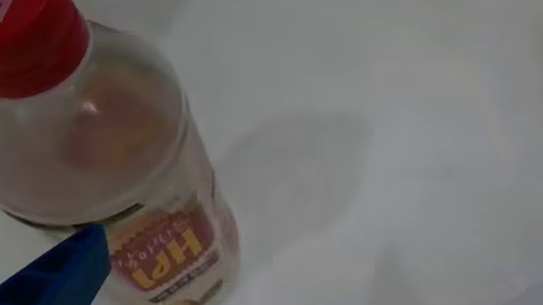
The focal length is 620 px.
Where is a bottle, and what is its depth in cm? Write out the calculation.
Location: (63, 120)
Edge pixels: (22, 220), (155, 51)
Span in pixels = sqrt((155 - 22)^2 + (220 - 51)^2) = 215 px
Physical span ≈ 6.4 cm
Depth = focal length * physical span / span in pixels = 620 * 6.4 / 215 = 18.5 cm
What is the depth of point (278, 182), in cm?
34.7
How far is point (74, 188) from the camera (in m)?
0.180
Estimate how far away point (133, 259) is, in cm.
22.6
